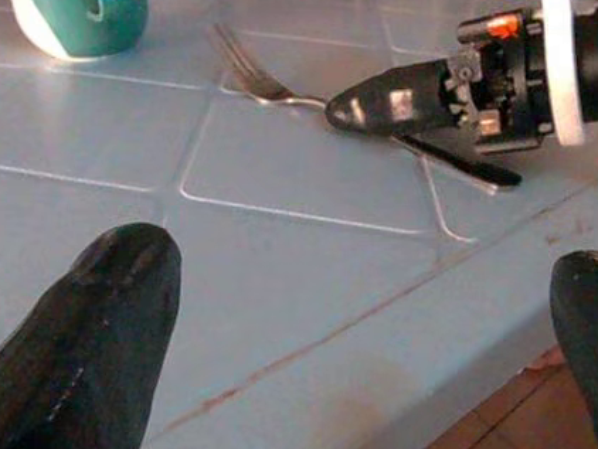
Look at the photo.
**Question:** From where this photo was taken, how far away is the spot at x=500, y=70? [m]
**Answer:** approximately 0.24 metres

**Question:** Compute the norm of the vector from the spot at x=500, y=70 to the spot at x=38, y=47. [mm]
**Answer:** approximately 273 millimetres

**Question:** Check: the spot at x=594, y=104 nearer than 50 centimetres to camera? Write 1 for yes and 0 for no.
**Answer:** 1

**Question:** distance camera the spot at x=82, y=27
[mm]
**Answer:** approximately 326 millimetres

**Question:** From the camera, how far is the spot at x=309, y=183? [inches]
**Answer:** approximately 10 inches

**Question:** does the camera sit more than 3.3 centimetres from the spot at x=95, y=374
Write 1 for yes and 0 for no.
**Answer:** 1

